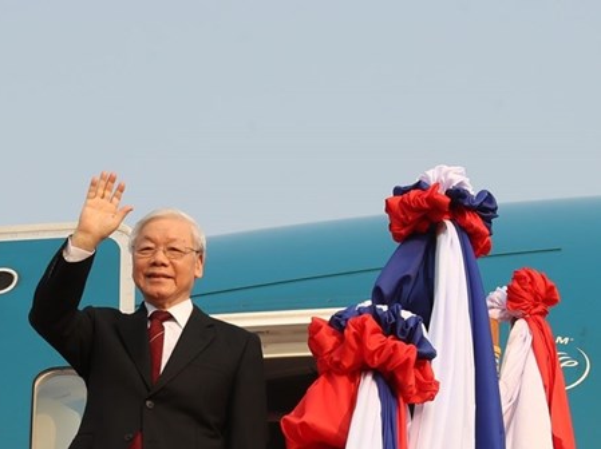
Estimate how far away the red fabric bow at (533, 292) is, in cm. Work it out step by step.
Edge pixels: (506, 294), (560, 294)
Physical span ≈ 19.4 cm
Apparent span = 560 - 506 = 54 px
Focal length ≈ 2670 px
Depth = focal length · physical span / apparent span = 2670 · 19.4 / 54 = 959.2 cm
